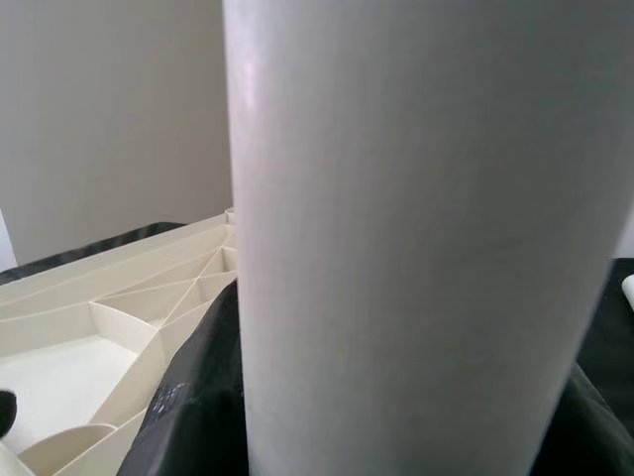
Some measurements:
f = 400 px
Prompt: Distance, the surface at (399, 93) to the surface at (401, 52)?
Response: 0.4 centimeters

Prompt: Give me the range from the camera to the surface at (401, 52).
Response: 4.0 centimeters

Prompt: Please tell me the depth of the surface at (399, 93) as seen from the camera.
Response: 4.1 centimeters

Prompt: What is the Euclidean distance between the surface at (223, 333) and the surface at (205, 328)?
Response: 0.4 centimeters

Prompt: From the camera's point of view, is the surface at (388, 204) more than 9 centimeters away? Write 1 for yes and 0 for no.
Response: 0

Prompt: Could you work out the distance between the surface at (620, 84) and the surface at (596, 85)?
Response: 0.3 centimeters

